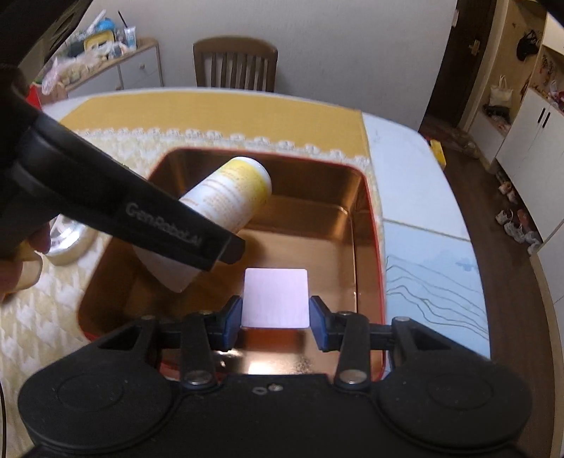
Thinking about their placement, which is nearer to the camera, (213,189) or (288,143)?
(213,189)

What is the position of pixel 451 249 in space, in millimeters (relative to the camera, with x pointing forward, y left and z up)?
(248, -196, -10)

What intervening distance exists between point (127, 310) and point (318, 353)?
147mm

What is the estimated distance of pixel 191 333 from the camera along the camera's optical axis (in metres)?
0.080

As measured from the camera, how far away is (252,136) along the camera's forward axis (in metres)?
0.342

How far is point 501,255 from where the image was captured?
1.185 metres

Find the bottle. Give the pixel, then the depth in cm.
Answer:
(226, 201), 17.5 cm

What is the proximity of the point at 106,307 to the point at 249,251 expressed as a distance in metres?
0.128

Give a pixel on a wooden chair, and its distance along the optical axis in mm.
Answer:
(234, 65), 927 mm

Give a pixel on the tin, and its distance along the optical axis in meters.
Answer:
[371,226], 0.178 meters

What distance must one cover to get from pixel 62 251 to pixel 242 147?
0.820ft

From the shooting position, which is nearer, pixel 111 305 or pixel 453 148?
pixel 111 305

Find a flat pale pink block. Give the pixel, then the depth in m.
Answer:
(276, 298), 0.145 m

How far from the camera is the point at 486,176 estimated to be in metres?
1.716

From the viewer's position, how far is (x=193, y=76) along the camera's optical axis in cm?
102.1

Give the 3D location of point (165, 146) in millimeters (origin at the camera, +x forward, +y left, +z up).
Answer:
(324, 154, 130)

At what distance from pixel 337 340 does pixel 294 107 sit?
413mm

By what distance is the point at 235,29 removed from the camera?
0.820 m

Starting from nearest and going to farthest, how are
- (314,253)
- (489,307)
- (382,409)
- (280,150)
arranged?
(382,409), (314,253), (280,150), (489,307)

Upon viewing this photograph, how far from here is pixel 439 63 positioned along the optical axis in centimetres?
74.8

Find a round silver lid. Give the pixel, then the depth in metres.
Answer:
(69, 243), 0.194 metres

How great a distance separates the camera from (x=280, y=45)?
2.822 feet
